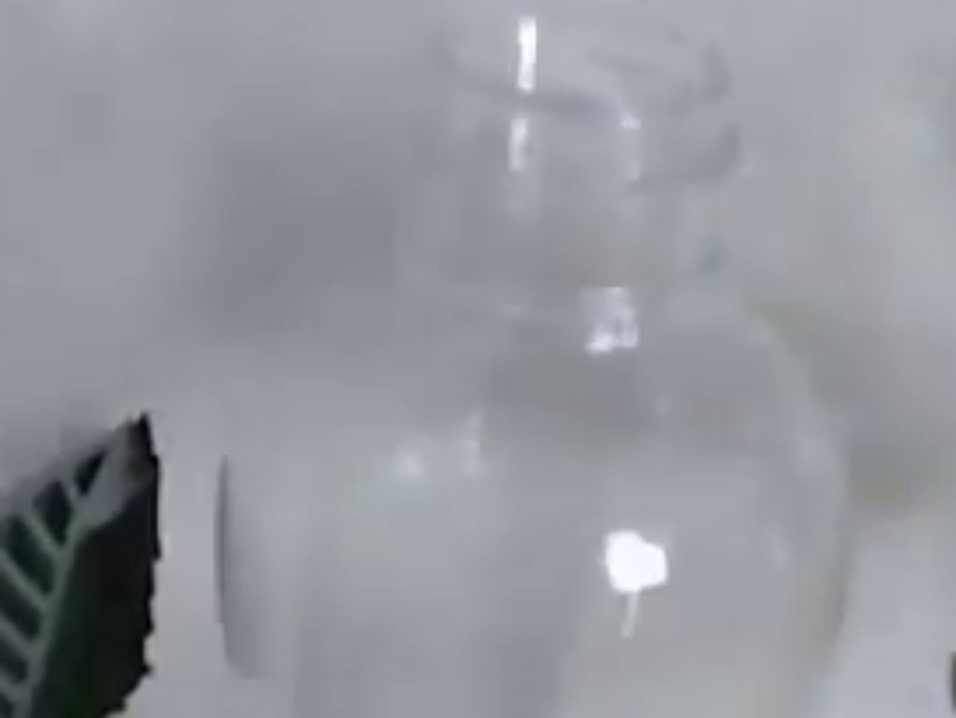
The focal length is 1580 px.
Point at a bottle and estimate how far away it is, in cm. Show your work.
Position in the image: (537, 600)
Edges: (232, 527), (842, 527)
Span in the image = 842 − 232 = 610 px
Actual span ≈ 5.2 cm
Depth = focal length × actual span / span in the image = 1580 × 5.2 / 610 = 13.5 cm
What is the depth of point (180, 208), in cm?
12.3
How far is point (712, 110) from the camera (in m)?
0.12
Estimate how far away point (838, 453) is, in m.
0.13
